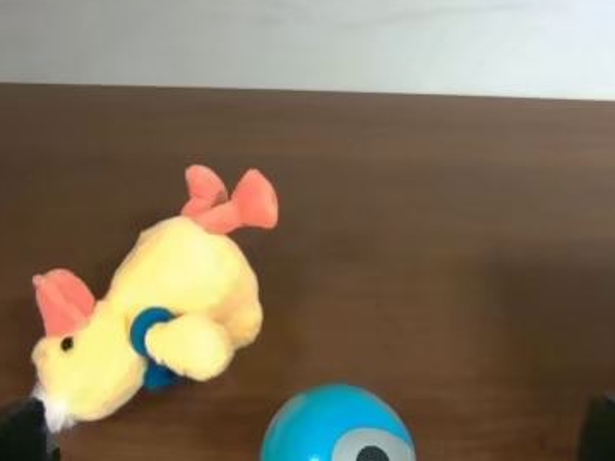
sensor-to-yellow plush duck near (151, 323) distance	25.0 centimeters
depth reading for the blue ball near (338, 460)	18.7 centimeters
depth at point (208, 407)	27.1 centimeters
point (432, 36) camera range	56.0 centimeters
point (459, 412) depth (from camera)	26.8 centimeters
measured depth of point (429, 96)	58.6 centimeters
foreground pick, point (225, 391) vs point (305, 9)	point (225, 391)
